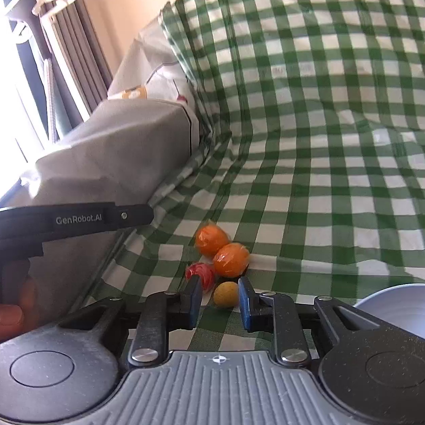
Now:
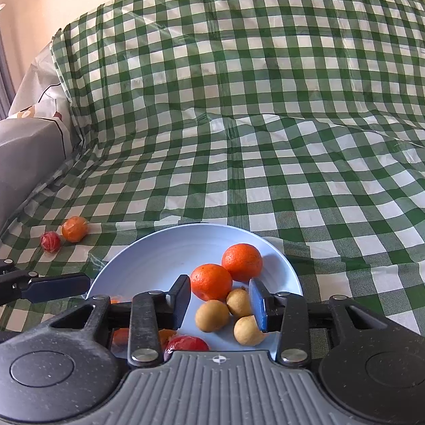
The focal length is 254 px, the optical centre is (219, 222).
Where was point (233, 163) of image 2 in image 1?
[414, 191]
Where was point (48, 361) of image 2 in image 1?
on the gripper
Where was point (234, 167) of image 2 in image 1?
[417, 197]
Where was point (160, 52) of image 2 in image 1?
[306, 39]
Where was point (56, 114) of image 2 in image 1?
[180, 98]
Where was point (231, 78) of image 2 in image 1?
[388, 82]
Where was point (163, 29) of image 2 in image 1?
[307, 13]
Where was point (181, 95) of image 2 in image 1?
[333, 92]
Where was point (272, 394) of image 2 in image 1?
on the gripper
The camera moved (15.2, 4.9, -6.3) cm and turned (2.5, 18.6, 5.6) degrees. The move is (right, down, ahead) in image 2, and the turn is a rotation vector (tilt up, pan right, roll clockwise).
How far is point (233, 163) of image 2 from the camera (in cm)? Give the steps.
In image 1: (414, 191)
Lens distortion: too large to triangulate
Estimated depth ≈ 43.6 cm
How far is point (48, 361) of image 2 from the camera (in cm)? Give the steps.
In image 1: it moves with the camera, so can't triangulate
Estimated depth ≈ 4.5 cm
